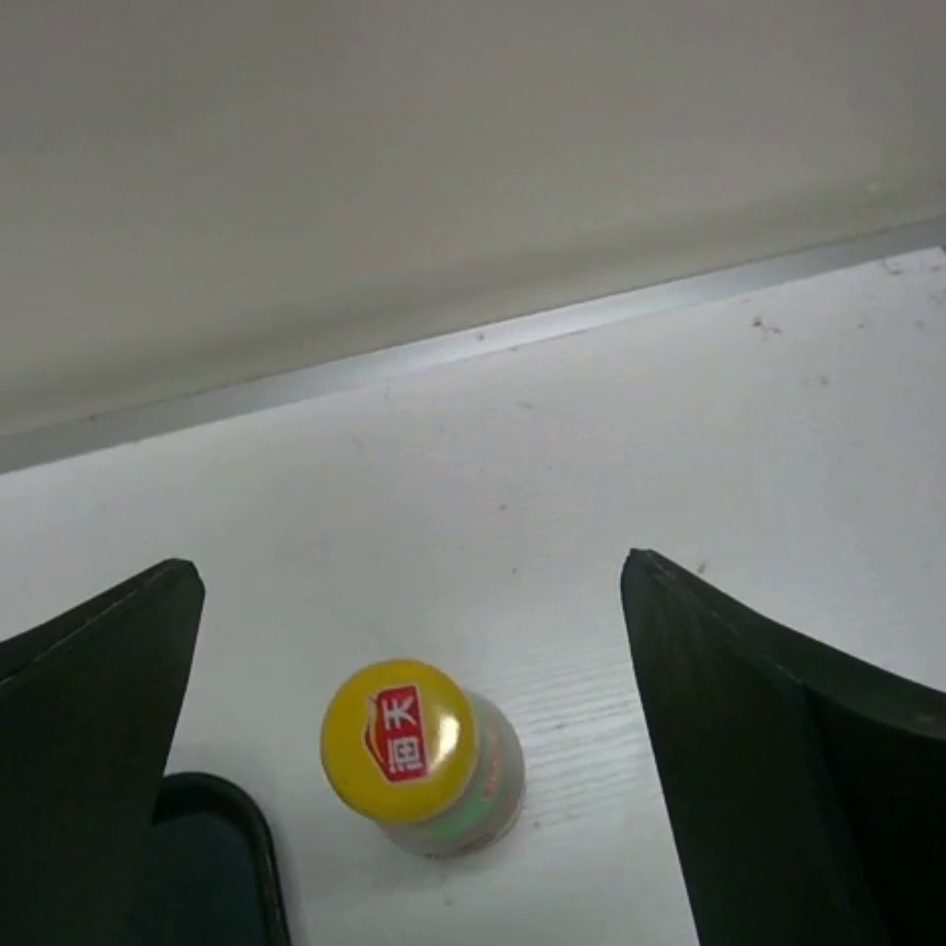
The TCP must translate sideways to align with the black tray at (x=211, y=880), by 88mm to the left.
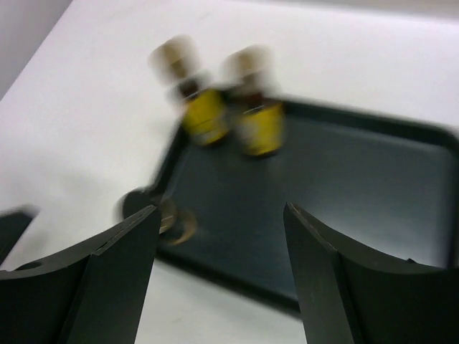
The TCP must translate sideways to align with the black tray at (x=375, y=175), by 173mm to the right.
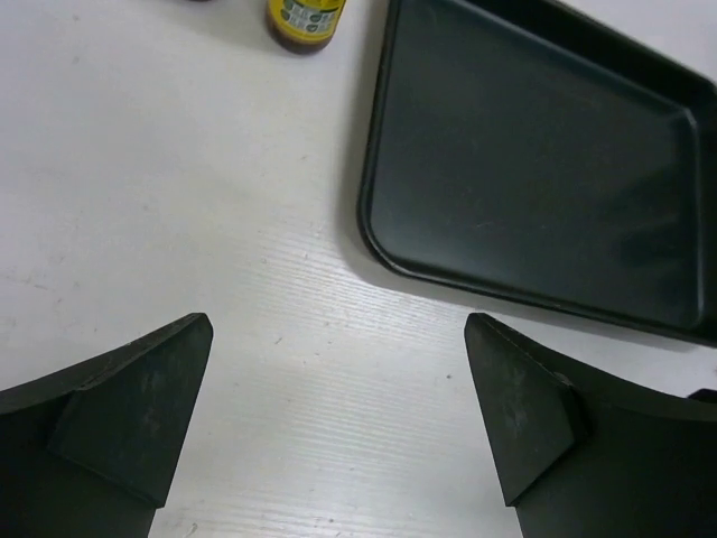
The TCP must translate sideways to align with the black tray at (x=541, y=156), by 151mm to the right.
